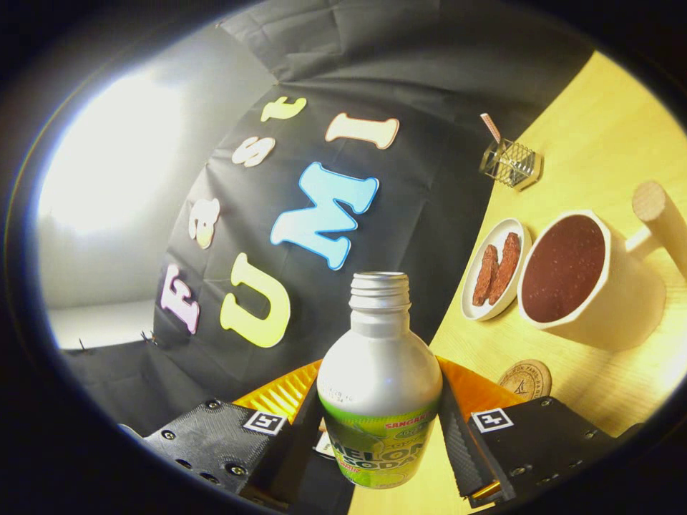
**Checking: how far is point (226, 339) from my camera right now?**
Looking through the camera, point (226, 339) is about 30.4 in away.

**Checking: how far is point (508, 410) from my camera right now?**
Looking through the camera, point (508, 410) is about 2.0 in away.

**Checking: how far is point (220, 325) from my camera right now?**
Looking through the camera, point (220, 325) is about 31.1 in away.

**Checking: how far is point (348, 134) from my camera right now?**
Looking through the camera, point (348, 134) is about 30.5 in away.

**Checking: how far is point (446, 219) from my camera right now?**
Looking through the camera, point (446, 219) is about 24.6 in away.

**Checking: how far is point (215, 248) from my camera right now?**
Looking through the camera, point (215, 248) is about 33.7 in away.

